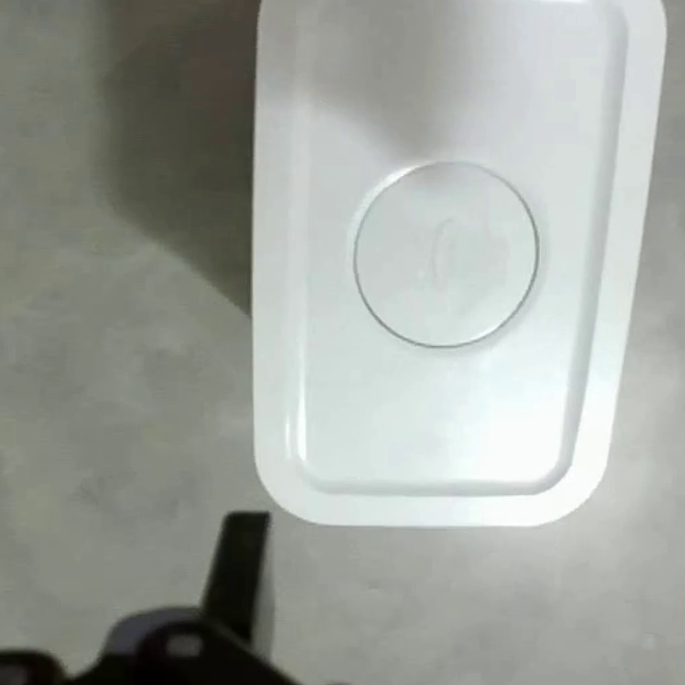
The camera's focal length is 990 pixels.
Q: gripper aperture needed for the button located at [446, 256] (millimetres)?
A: The button located at [446, 256]: about 50 millimetres.
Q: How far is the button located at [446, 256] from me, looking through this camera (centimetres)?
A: Looks like 27.1 centimetres.
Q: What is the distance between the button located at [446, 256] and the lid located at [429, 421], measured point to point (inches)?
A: Looks like 1.9 inches.
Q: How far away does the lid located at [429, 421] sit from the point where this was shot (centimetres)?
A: Depth: 28.4 centimetres.
